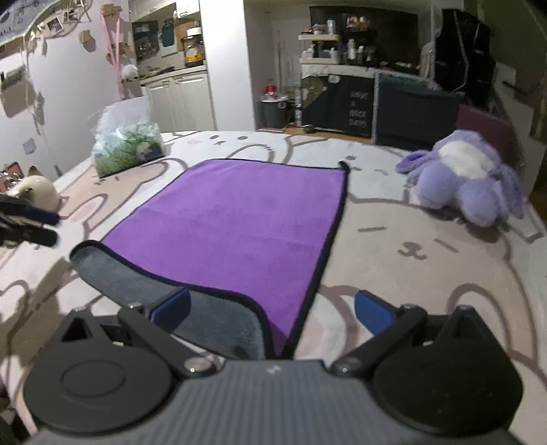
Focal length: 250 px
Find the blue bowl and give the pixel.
I can't find the blue bowl in this picture.
What's the distance from my viewpoint to the tissue pack? Tell me briefly.
19.1 in, roughly.
